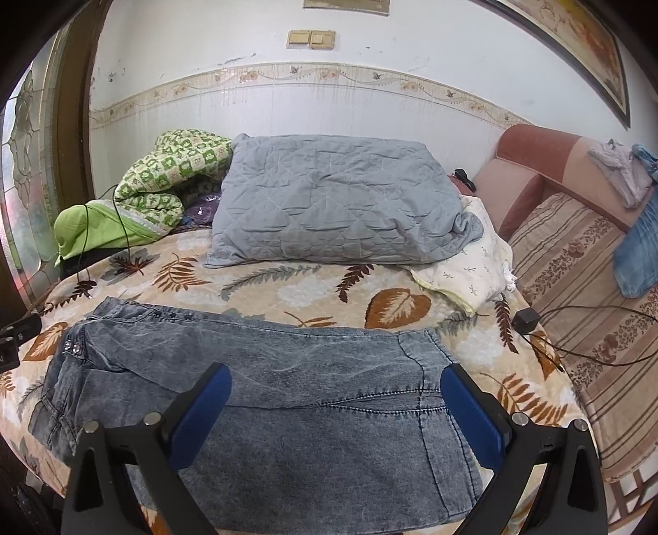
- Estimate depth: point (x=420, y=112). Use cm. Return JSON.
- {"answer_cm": 73.8}
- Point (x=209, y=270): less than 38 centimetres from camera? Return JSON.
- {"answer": false}
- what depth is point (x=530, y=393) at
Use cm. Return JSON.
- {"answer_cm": 29.7}
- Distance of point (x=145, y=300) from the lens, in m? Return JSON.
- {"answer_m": 0.400}
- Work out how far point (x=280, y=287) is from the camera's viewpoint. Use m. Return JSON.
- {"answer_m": 0.493}
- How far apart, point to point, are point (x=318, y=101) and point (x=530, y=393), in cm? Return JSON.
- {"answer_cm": 101.8}
